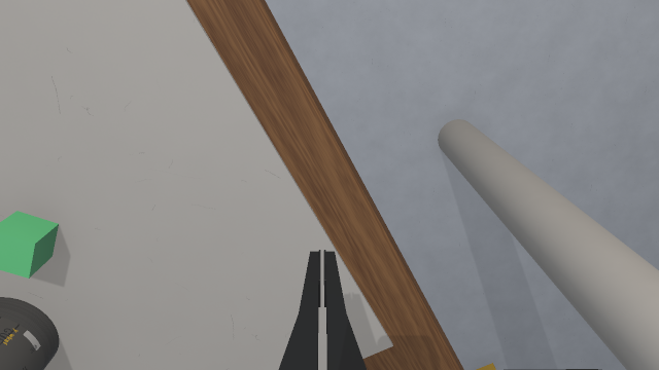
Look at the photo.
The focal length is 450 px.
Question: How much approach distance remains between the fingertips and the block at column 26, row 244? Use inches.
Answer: About 2in.

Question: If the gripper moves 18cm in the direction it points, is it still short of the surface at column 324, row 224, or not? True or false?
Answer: False.

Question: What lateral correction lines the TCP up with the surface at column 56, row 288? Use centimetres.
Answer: 15cm left, approximately.

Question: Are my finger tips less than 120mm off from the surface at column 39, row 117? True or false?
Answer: False.

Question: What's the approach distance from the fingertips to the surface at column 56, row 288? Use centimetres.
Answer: Something like 8cm.

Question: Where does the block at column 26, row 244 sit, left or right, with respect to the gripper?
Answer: Looks like left.

